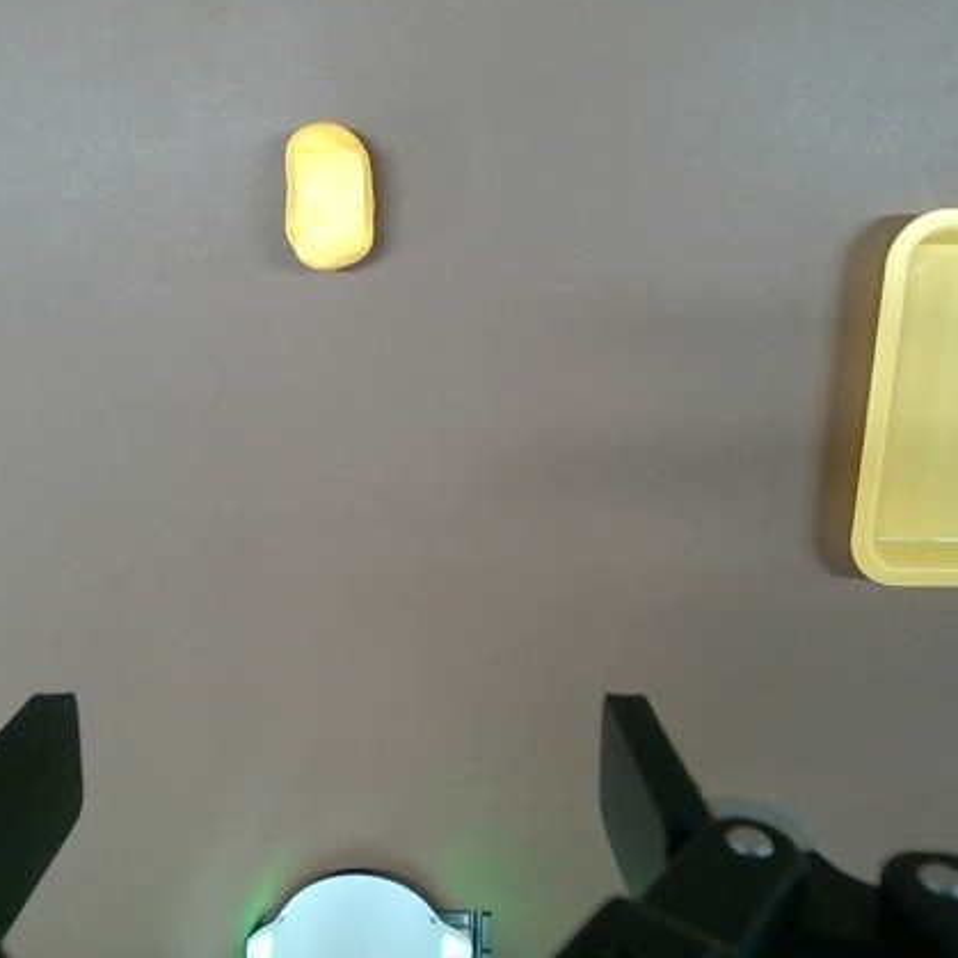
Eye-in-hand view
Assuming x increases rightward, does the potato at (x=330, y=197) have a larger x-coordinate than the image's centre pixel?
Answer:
No
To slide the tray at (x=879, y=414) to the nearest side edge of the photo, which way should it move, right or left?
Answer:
Right
